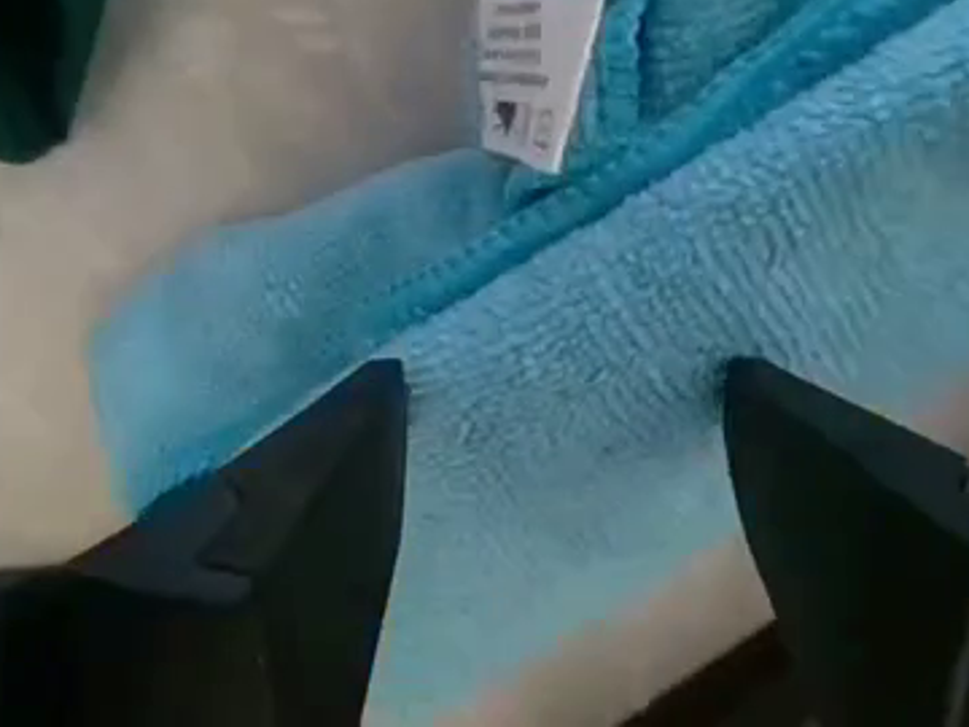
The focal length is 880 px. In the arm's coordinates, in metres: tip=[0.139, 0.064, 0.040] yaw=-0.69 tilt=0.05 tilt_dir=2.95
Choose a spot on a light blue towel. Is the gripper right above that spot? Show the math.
Light blue towel: pixel (746, 297)
Spot straight below the gripper: (565, 377)
Offset right in the picture ≈ 0.023 m
Offset up in the picture ≈ 0.010 m
Picture right, in the arm's axes = (cos(yaw), sin(yaw)) = (cos(-0.69), sin(-0.69)) = (0.771, -0.637)
Picture up, in the arm's axes = (-sin(yaw), cos(yaw)) = (0.637, 0.771)
Move = offset right · picture right + offset up · picture up = 0.023 · (0.771, -0.637) + 0.010 · (0.637, 0.771) = (0.024, -0.007) m
Target = tip + move = (0.139, 0.064) + (0.024, -0.007) = (0.163, 0.057) m
Length of the move = √(0.024² + (-0.007)²) = 0.025 m
Lined up (within 0.02 m)? 0.025 ≥ 0.02, so no
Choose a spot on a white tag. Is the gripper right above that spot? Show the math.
White tag: pixel (539, 41)
Spot straight below the gripper: (565, 377)
Offset right in the picture ≈ -0.003 m
Offset up in the picture ≈ 0.040 m
Picture right, in the arm's axes = (cos(yaw), sin(yaw)) = (cos(-0.69), sin(-0.69)) = (0.771, -0.637)
Picture up, in the arm's axes = (-sin(yaw), cos(yaw)) = (0.637, 0.771)
Move = offset right · picture right + offset up · picture up = -0.003 · (0.771, -0.637) + 0.040 · (0.637, 0.771) = (0.023, 0.033) m
Target = tip + move = (0.139, 0.064) + (0.023, 0.033) = (0.162, 0.097) m
Length of the move = √(0.023² + 0.033²) = 0.040 m
Lined up (within 0.02 m)? 0.040 ≥ 0.02, so no
